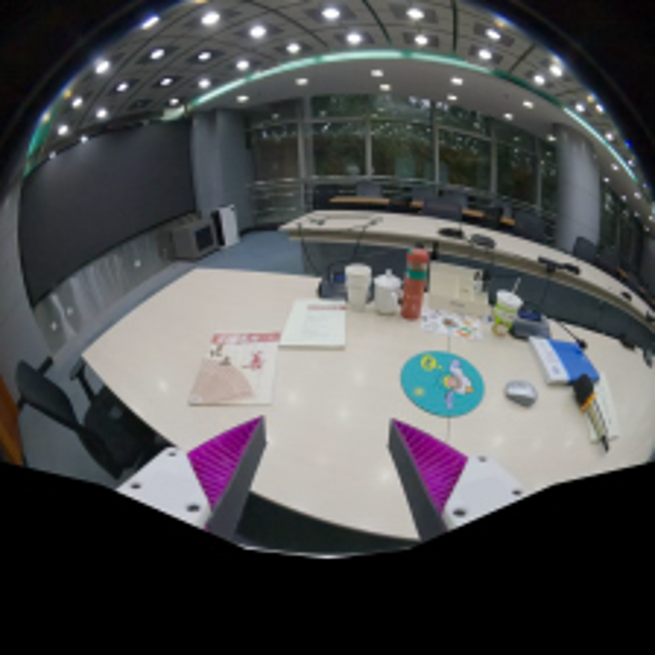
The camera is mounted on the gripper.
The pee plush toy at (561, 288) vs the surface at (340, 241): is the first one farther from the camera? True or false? Not visible
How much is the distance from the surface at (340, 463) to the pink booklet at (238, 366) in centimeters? 37.1
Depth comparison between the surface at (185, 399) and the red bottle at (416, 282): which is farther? red bottle at (416, 282)
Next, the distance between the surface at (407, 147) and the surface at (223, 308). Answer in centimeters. 503.4
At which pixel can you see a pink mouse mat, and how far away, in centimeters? Pink mouse mat not found
